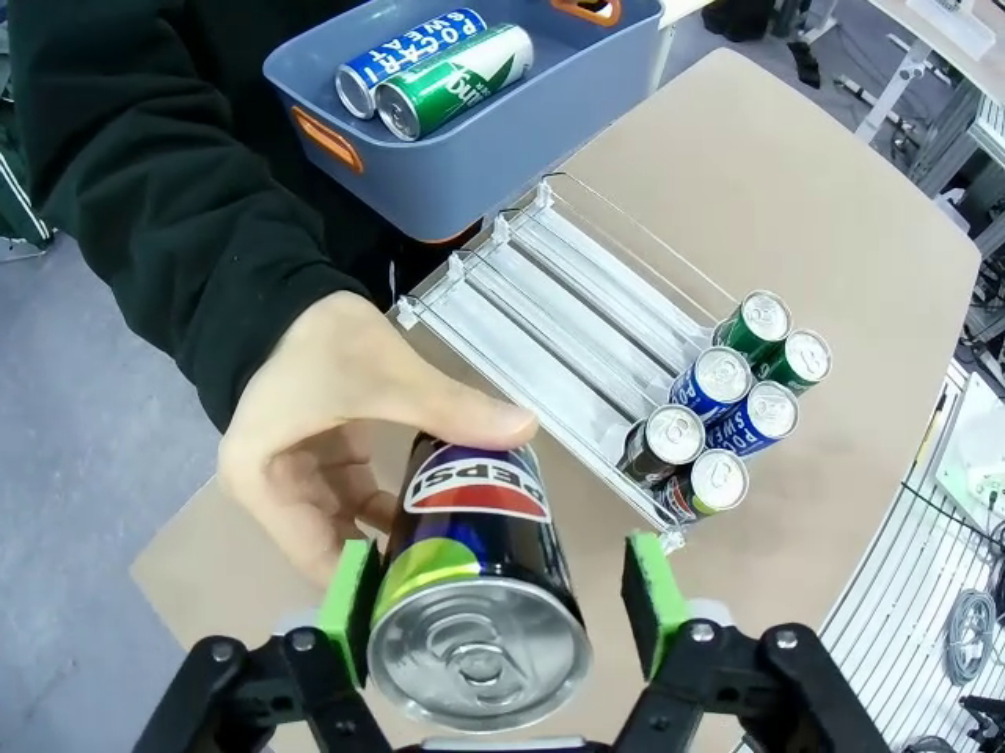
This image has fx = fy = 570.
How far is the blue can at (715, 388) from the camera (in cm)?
48.0
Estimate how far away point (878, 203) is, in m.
0.721
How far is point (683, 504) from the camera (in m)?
0.468
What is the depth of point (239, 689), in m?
0.086
